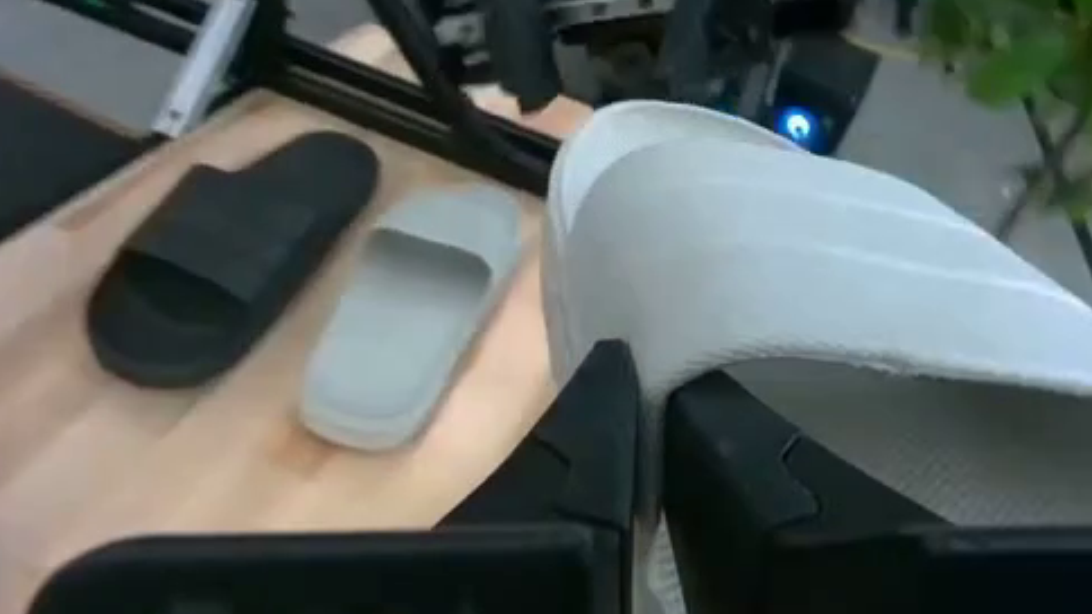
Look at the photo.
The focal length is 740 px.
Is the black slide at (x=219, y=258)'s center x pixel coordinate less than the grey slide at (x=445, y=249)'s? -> yes
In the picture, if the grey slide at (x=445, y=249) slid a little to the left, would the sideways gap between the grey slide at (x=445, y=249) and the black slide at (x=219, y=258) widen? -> no
